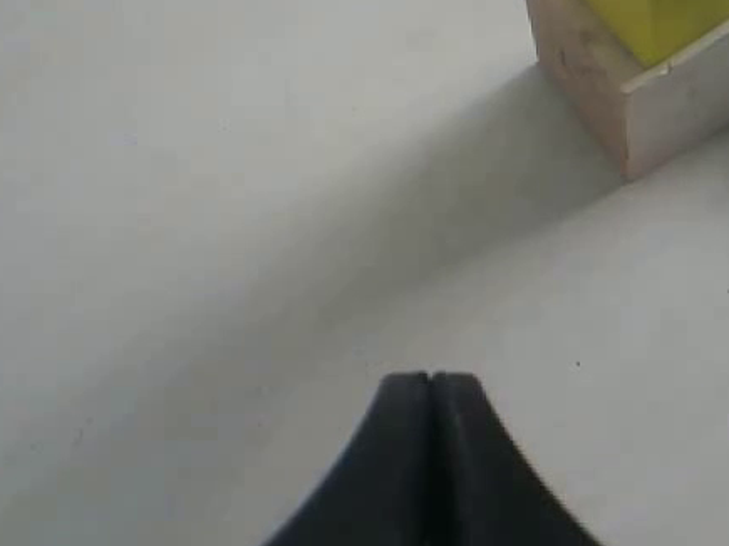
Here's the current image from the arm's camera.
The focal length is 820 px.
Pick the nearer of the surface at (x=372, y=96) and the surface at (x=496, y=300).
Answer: surface at (x=496, y=300)
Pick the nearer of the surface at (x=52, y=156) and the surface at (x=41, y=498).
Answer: surface at (x=41, y=498)
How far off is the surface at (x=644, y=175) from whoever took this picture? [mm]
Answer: 358
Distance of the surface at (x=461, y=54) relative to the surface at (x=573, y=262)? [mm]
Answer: 125
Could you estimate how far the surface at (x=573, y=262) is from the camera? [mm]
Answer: 356
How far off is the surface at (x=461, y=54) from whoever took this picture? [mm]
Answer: 408
